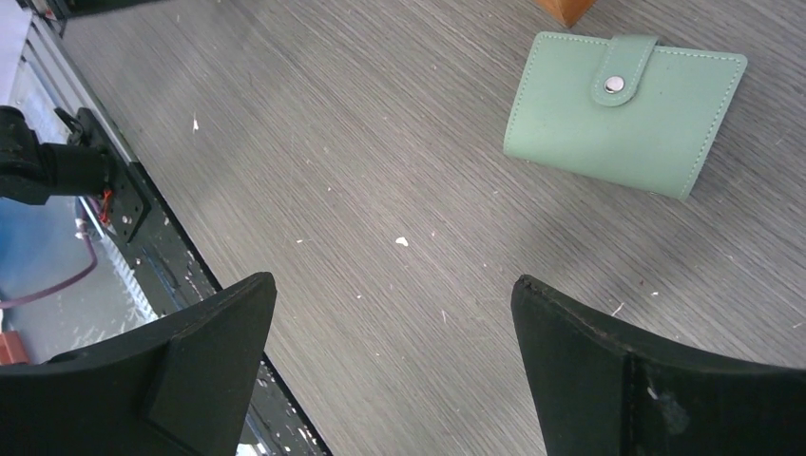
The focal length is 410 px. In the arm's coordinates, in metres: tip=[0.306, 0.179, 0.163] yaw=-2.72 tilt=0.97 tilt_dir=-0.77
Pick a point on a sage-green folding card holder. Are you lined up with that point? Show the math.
Sage-green folding card holder: pixel (623, 99)
Where the gripper would land, going straight down: (498, 258)
Offset right in the image: about 0.077 m
Offset up in the image: about 0.088 m
Image right, in the arm's axes = (cos(yaw), sin(yaw)) = (cos(-2.72), sin(-2.72)) = (-0.912, -0.409)
Image up, in the arm's axes = (-sin(yaw), cos(yaw)) = (0.409, -0.912)
Move = offset right * image right + offset up * image up = 0.077 * (-0.912, -0.409) + 0.088 * (0.409, -0.912) = (-0.034, -0.112) m
Goal = tip + move = (0.306, 0.179) + (-0.034, -0.112) = (0.272, 0.067) m
Distance to move = sqrt((-0.034)^2 + (-0.112)^2) = 0.117 m
Lined up (within 0.02 m)? 0.117 >= 0.02, so no
